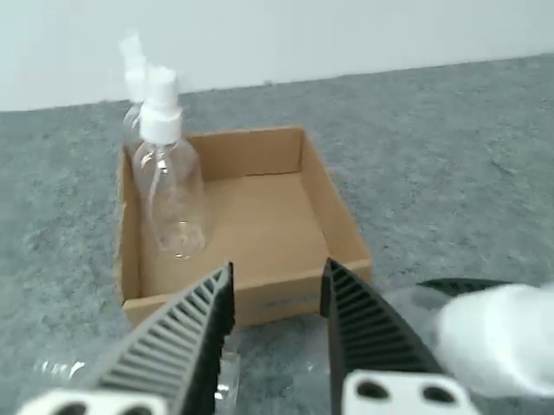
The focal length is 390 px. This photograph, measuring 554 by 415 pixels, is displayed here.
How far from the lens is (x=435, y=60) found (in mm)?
562

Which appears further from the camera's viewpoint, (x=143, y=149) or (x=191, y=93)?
(x=191, y=93)

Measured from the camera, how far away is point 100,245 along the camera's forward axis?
304mm

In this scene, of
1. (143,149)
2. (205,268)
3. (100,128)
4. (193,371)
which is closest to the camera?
(193,371)

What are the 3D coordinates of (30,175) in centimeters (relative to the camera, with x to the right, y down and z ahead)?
(-21.9, -2.9, 35.1)

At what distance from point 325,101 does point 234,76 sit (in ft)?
0.378

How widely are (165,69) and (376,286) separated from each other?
8.35 inches

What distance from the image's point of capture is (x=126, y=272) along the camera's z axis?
9.69 inches

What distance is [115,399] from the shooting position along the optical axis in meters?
0.070

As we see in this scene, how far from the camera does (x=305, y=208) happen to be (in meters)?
0.346

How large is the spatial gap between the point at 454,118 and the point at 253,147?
273mm

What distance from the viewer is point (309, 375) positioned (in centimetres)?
25.0

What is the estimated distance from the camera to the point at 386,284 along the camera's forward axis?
302 millimetres

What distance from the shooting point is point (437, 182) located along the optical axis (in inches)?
15.32

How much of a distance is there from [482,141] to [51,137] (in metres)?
0.461

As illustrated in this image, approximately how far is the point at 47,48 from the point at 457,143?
438 mm

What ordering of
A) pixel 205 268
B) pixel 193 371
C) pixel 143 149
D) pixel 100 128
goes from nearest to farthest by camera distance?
pixel 193 371, pixel 143 149, pixel 205 268, pixel 100 128

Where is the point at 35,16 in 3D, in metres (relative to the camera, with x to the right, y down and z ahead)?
(-0.222, -0.178, 0.361)

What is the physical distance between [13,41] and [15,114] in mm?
78

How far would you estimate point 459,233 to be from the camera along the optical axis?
344mm

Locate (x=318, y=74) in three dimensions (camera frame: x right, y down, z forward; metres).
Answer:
(0.056, -0.175, 0.512)

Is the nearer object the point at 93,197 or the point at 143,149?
the point at 143,149
